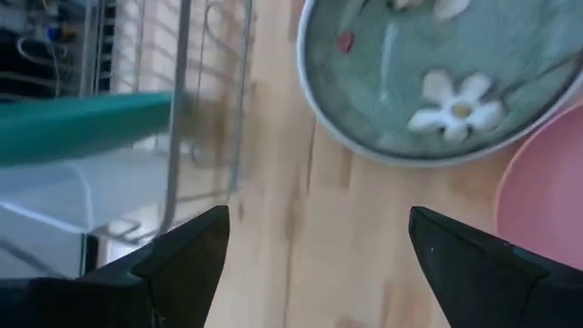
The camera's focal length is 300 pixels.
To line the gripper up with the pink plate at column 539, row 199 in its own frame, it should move 17.5cm to the right and 4.4cm down.
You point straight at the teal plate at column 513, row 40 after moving 15.4cm to the right and 7.0cm up.
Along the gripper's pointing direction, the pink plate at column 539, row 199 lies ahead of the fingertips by 10.3cm.
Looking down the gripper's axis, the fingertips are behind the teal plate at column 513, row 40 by 14.3cm.
